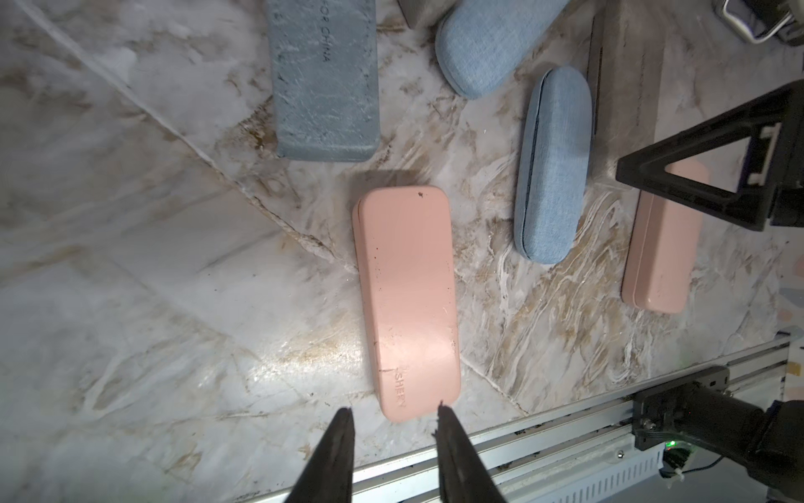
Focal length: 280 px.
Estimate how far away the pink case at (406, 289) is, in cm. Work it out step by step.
Physical size ≈ 15.8 cm
Opposite edges: (399, 186), (416, 417)
Size in the image = √((416 - 399)² + (417 - 186)²) = 232 px
Distance from the camera = focal length · physical size / size in the image = 280 · 15.8 / 232 = 19.1 cm
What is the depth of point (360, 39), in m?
0.17
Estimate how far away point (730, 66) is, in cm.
36.0
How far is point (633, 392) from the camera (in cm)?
35.1
